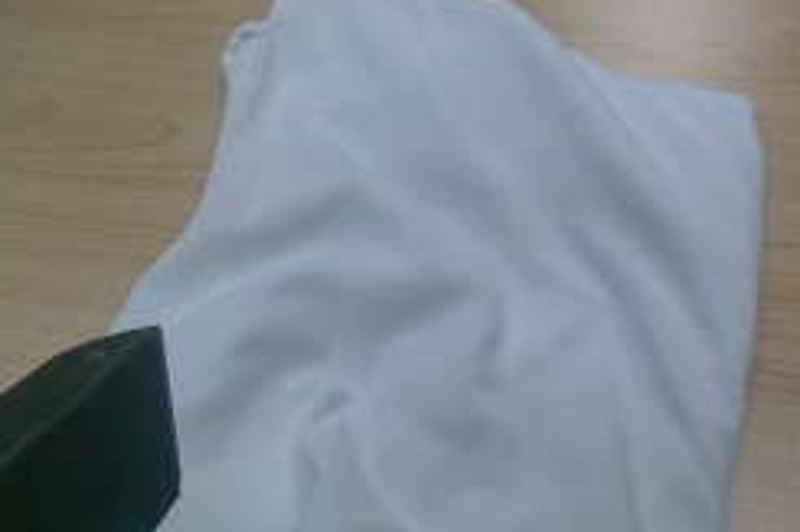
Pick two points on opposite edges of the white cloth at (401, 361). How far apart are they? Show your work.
True span ≈ 15.0 cm
Edge pixels: (119, 320), (743, 411)
Span in the image = √((743 - 119)² + (411 - 320)²) = 631 px
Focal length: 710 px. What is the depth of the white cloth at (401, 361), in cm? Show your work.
Depth = focal length · true span / span in the image = 710 · 15.0 / 631 = 16.9 cm
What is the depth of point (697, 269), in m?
0.180
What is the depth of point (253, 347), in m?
0.164
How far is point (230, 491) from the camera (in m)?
0.152
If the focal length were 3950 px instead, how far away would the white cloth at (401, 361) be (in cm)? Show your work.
Depth = focal length · true span / span in the image = 3950 · 15.0 / 631 = 93.9 cm
